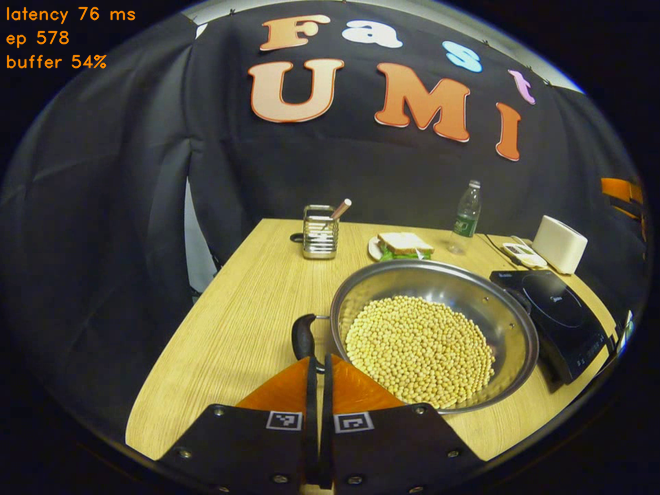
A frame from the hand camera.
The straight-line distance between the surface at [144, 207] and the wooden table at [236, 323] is 20.3 in.
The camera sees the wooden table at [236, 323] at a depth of 10.4 in.
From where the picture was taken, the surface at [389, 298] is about 12.7 in away.
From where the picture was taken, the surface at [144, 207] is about 18.0 in away.
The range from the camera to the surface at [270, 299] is 12.7 in.
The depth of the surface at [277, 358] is 8.8 in.
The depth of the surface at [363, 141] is 25.2 in.
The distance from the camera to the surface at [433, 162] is 26.0 in.
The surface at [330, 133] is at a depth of 24.8 in.
